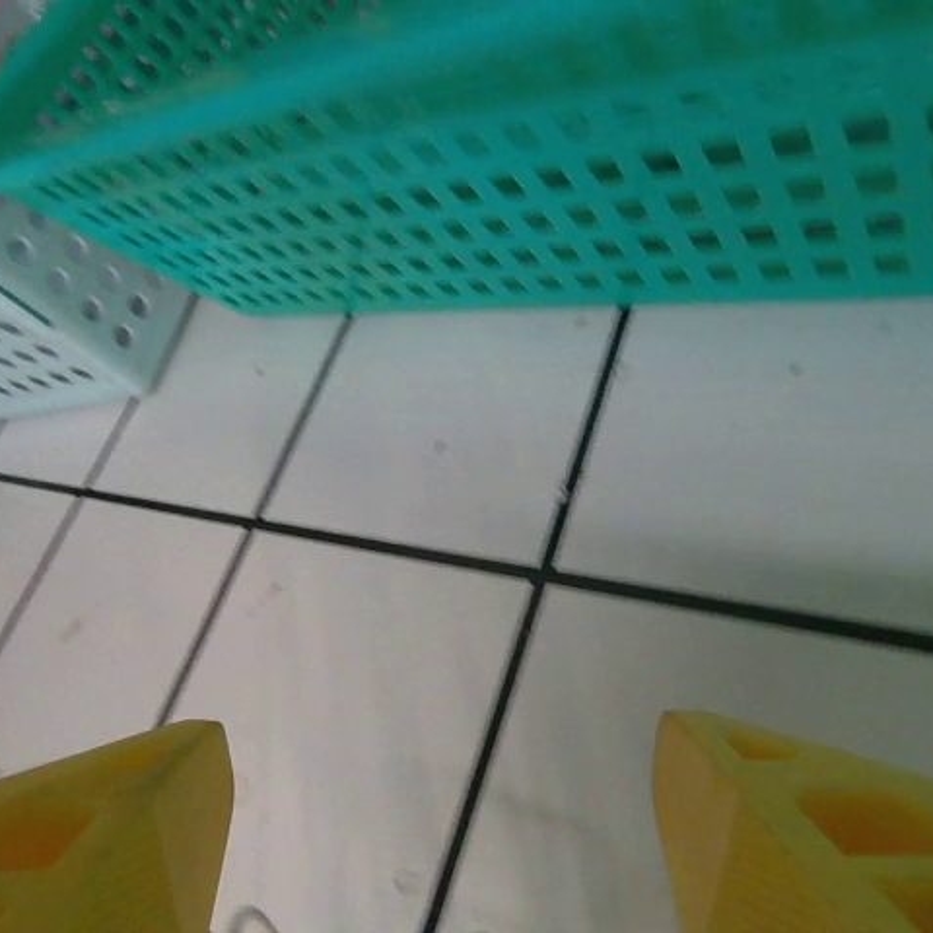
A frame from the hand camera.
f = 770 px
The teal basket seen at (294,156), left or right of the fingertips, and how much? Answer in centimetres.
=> 2.9 centimetres to the left.
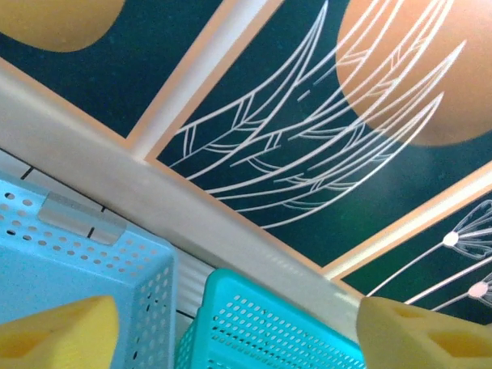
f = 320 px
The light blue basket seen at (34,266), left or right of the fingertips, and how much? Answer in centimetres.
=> 20.5 centimetres to the left.
